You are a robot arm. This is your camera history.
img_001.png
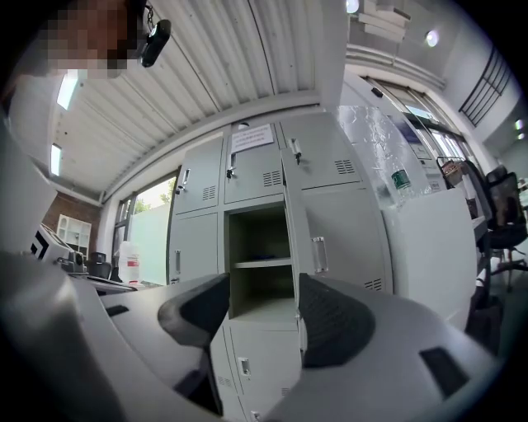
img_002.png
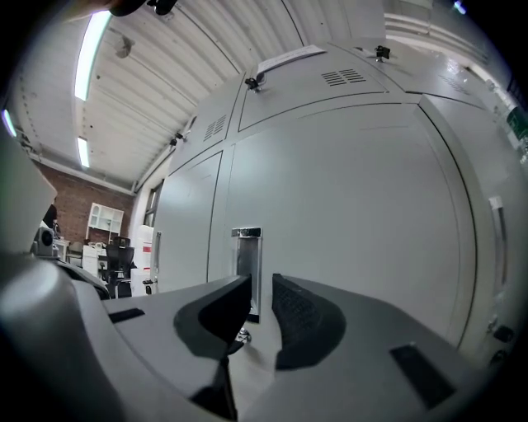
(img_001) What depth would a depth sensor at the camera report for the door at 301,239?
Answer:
0.159 m
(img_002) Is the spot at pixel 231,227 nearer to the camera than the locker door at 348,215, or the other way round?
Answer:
The locker door at 348,215
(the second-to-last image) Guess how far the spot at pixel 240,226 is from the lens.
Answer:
0.639 m
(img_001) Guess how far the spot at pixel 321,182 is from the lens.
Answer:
0.424 m
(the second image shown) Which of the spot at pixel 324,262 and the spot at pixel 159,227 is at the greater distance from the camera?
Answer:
The spot at pixel 159,227
